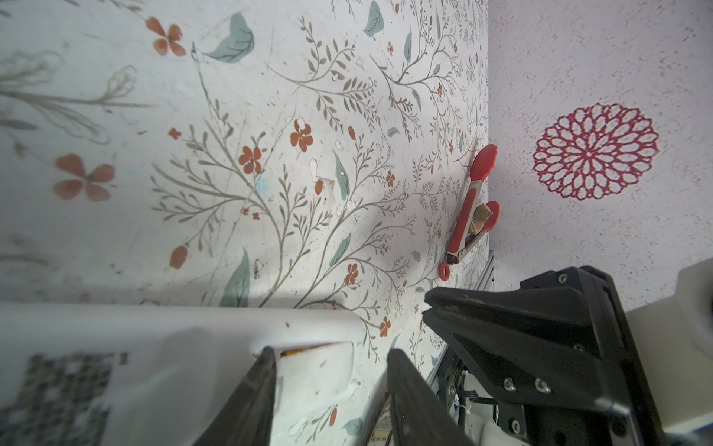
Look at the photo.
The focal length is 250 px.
Give me the depth of the surface at column 604, row 66. Report lengths in inches. Number only. Answer: 17.7
From the camera, how far is the surface at column 301, row 212 (inches)? Number only. Answer: 5.7
Less than 27 in from the camera: is that where the surface at column 424, row 229 is? Answer: Yes
